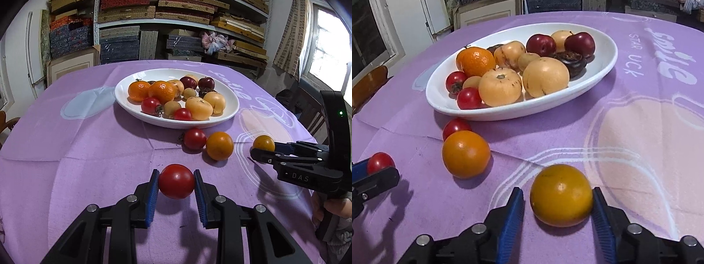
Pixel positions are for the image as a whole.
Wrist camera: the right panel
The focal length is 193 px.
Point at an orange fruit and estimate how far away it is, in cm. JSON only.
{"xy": [561, 195], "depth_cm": 10.3}
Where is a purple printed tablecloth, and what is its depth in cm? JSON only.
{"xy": [668, 142], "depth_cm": 15.0}
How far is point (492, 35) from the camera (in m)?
0.298
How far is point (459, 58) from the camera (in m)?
0.233
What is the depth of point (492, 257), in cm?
6.3
